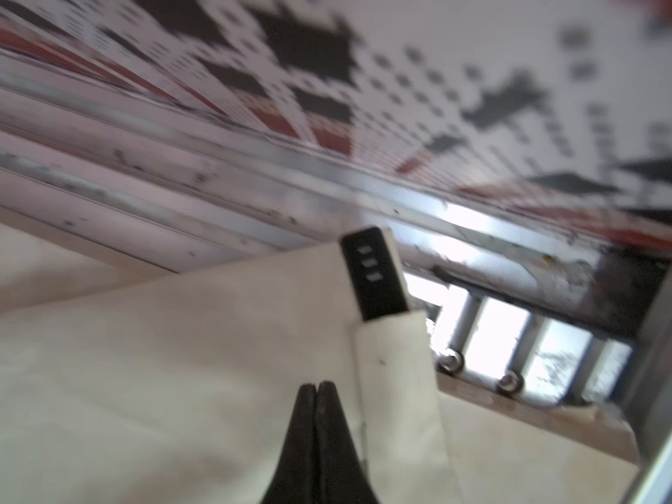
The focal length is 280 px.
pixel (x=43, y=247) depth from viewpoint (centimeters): 13.2
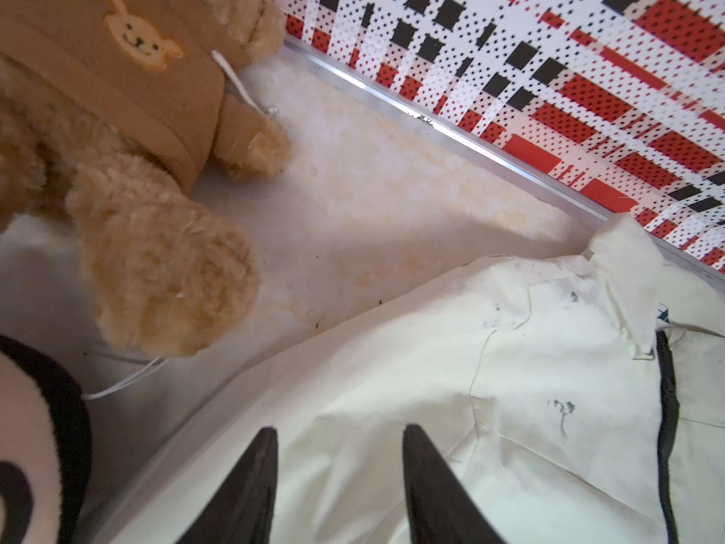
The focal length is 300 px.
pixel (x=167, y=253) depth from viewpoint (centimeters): 11.0
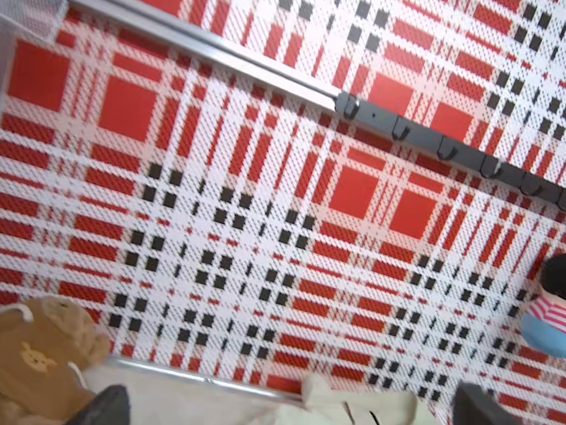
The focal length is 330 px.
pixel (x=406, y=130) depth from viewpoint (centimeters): 49.4
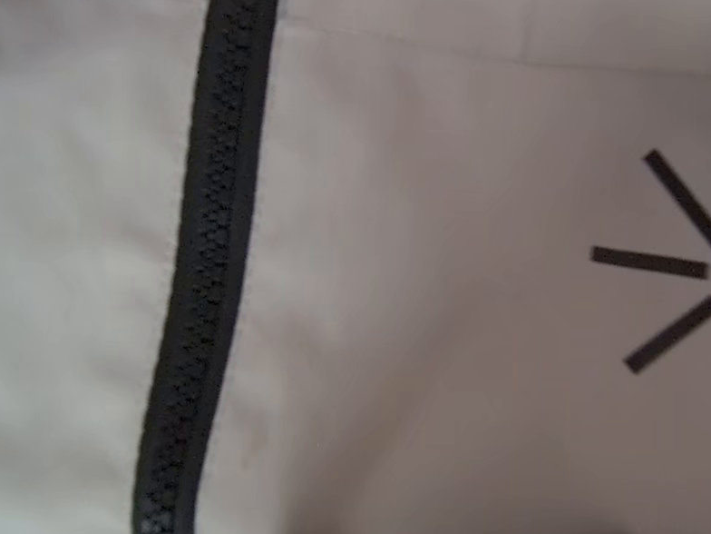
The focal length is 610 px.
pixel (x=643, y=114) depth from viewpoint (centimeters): 9.4
